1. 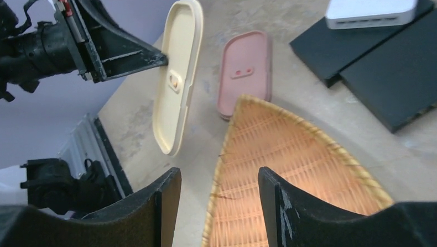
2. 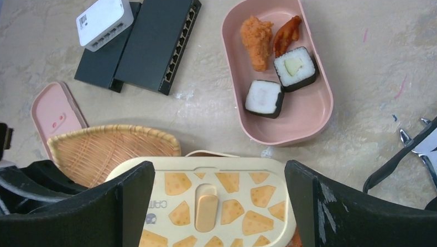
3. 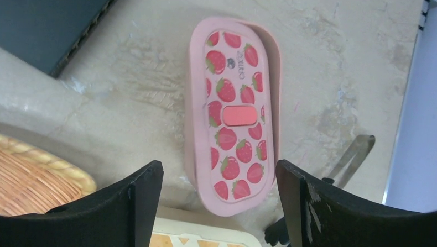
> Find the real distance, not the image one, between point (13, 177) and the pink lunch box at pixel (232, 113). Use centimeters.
19.3 centimetres
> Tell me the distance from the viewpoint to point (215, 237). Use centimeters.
23.5 centimetres
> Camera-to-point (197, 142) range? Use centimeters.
20.6 centimetres
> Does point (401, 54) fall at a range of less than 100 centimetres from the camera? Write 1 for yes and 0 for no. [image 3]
1
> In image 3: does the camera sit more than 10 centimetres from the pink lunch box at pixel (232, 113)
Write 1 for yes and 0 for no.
1
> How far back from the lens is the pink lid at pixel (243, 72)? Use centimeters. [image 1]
44.5 centimetres
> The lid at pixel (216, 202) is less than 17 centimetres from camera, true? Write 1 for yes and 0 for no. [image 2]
0
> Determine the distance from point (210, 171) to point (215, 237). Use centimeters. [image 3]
7.5 centimetres
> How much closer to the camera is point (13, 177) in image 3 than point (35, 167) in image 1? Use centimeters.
21.7 centimetres
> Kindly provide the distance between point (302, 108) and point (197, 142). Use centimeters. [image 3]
18.9 centimetres
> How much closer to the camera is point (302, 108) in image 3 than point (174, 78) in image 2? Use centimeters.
5.0 centimetres
